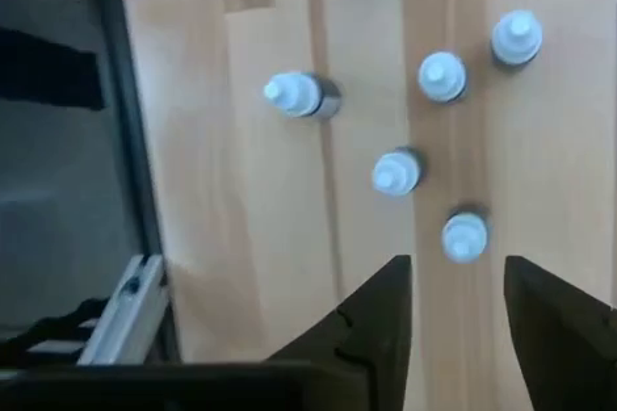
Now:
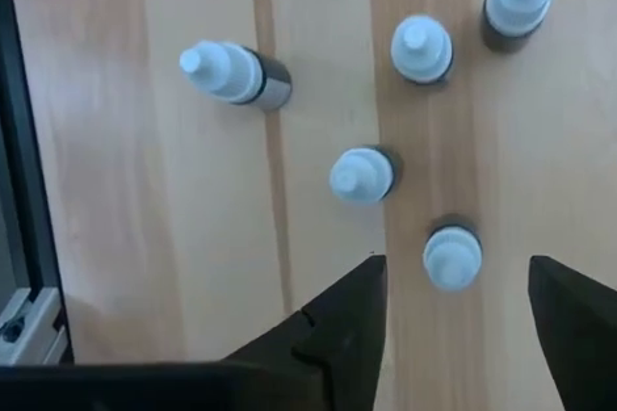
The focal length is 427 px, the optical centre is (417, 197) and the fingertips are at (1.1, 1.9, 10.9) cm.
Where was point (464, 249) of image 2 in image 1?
[473, 231]
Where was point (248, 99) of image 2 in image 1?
[310, 112]
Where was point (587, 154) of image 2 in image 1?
[578, 156]
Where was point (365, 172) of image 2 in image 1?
[398, 172]
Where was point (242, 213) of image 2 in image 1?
[302, 199]
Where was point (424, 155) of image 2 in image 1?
[445, 156]
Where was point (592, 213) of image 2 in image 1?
[581, 204]
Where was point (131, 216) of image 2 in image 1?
[217, 200]
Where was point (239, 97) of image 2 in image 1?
[304, 112]
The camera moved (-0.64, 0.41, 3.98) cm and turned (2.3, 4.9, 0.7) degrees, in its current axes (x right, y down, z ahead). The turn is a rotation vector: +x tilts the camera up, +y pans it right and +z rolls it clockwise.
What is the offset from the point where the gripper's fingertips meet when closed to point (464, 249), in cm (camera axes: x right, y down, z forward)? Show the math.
In image 1: (473, 231)
Lens distortion: small
With the camera's turn undone = (473, 231) rotated by (-2.3, -4.9, -0.7) degrees = (437, 248)
Disparity in x = 437 − 464 = -27 px
Pixels from centre = 437 − 417 = 20 px
Depth = (focal length × move right − pixels from centre × move ahead) ÷ disparity = (427 × (-0.64) − 20 × 3.98) ÷ (-27) = (-273.28 − 79.6) ÷ (-27) = -352.88 ÷ (-27) = 13.1 cm
Right of the camera = (x − centre x) × depth ÷ focal length = (464 − 417) × 13.1 ÷ 427 = 1.4 cm
Down from the camera = (y − centre y) × depth ÷ focal length = (249 − 197) × 13.1 ÷ 427 = 1.6 cm
From the fingertips = (right, down, depth) − fingertips = (1.4, 1.6, 13.1) − (1.1, 1.9, 10.9) = (0.3, -0.3, 2.2) cm
Between the fingers? no
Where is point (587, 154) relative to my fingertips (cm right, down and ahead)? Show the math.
In image 1: (578, 156)
Lens distortion: small
With the camera's turn undone = (578, 156) rotated by (-2.3, -4.9, -0.7) degrees = (537, 172)
Disparity in x = 537 − 587 = -50 px
Pixels from centre = 537 − 417 = 120 px
Depth = (focal length × move right − pixels from centre × move ahead) ÷ disparity = (427 × (-0.64) − 120 × 3.98) ÷ (-50) = (-273.28 − 477.6) ÷ (-50) = -750.88 ÷ (-50) = 15.0 cm
Right of the camera = (x − centre x) × depth ÷ focal length = (587 − 417) × 15.0 ÷ 427 = 6.0 cm
Down from the camera = (y − centre y) × depth ÷ focal length = (154 − 197) × 15.0 ÷ 427 = -1.5 cm
From the fingertips = (right, down, depth) − fingertips = (6.0, -1.5, 15.0) − (1.1, 1.9, 10.9) = (4.9, -3.4, 4.1) cm
Between the fingers? no
